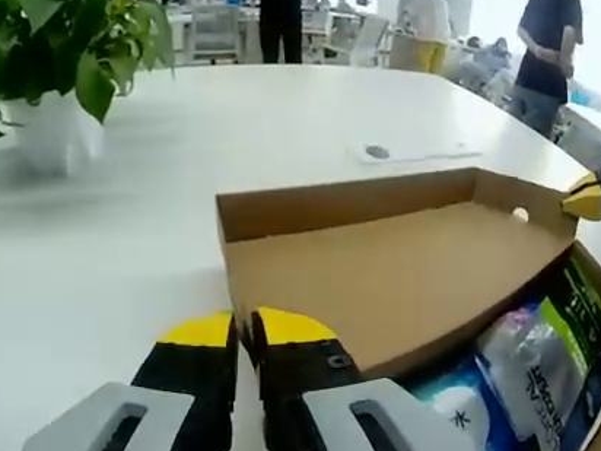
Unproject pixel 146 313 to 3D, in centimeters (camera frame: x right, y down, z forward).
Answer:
(-12.0, 7.5, 22.1)

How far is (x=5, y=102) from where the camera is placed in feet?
0.669

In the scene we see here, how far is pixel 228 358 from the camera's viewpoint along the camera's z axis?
0.280 feet

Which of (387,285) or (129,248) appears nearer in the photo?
(387,285)

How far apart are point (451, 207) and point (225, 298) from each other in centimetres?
23.2

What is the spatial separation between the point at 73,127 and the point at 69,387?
31.5 cm

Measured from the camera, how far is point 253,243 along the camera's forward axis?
0.766 ft

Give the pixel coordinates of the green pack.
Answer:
(574, 323)

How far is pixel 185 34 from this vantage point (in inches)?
97.39

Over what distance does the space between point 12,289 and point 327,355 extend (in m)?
0.296

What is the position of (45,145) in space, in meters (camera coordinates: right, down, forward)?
(-0.331, -0.093, 0.292)

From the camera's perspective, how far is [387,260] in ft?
0.714

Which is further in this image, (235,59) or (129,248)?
(235,59)

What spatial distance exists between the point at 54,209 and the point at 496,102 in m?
4.277

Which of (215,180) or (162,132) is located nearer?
(215,180)

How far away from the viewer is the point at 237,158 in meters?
0.415

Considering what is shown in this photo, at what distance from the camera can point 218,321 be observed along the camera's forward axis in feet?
0.336

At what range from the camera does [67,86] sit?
24.9 centimetres
